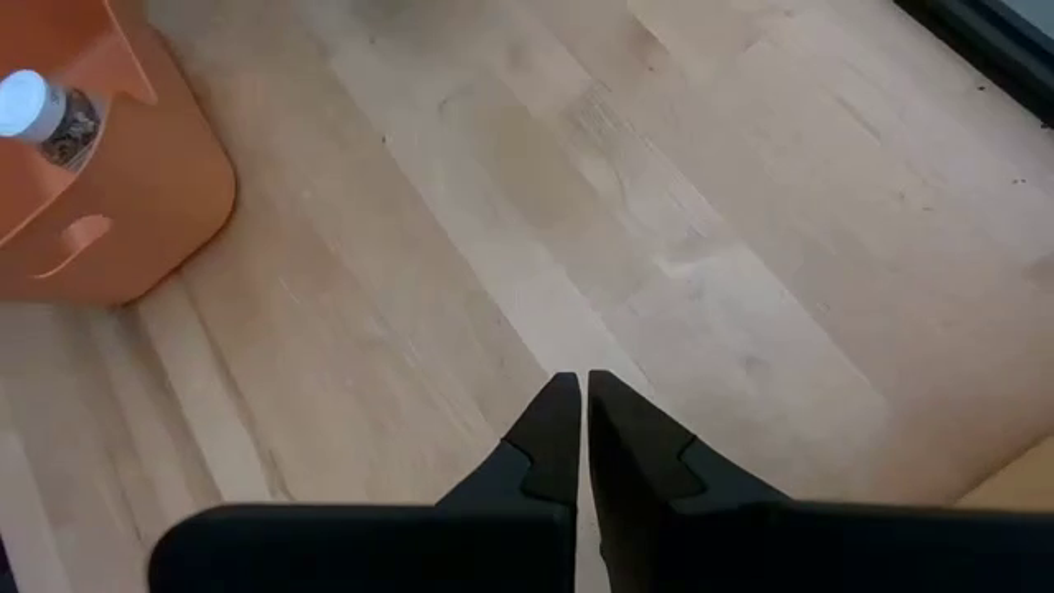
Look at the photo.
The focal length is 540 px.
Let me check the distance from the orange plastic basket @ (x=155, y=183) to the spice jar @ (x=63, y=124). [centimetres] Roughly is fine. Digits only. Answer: 7
